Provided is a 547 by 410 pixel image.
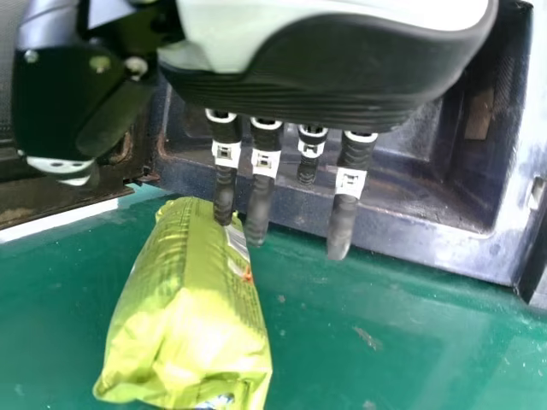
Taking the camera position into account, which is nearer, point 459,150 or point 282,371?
point 282,371

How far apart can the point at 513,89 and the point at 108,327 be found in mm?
316

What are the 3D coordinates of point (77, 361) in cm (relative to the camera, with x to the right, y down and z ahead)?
(-8.9, 7.6, 10.2)

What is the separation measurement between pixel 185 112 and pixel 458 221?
27.4 centimetres

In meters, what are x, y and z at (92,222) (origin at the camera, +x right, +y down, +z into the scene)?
(-0.158, 0.031, 0.227)

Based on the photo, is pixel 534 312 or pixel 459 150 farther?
pixel 459 150

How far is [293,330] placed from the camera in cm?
15.3

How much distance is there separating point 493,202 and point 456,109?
266mm

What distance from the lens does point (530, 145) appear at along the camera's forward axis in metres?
0.182

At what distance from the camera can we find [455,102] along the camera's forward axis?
1.397 ft

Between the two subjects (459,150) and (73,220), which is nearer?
(73,220)

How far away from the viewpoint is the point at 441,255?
218 millimetres

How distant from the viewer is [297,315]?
0.546 feet

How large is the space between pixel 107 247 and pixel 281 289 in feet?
0.412

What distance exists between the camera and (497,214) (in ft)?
0.659

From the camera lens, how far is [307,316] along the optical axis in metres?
0.166

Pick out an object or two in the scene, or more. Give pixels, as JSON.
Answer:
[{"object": "biscuit packet", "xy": [184, 299]}]

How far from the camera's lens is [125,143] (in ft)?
0.839
